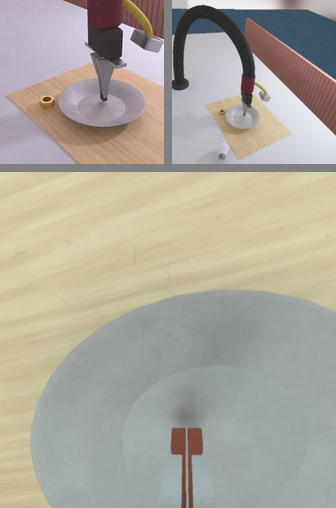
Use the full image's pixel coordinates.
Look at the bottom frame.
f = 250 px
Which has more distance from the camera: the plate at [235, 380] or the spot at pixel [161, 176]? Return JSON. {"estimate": "plate at [235, 380]"}
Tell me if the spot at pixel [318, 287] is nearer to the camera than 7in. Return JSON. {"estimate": true}
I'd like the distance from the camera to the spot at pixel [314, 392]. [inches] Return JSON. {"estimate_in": 4.0}
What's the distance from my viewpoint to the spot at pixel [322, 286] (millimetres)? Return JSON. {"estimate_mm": 94}
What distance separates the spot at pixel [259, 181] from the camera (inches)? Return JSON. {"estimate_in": 3.3}
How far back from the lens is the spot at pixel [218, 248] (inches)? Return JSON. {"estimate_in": 3.6}
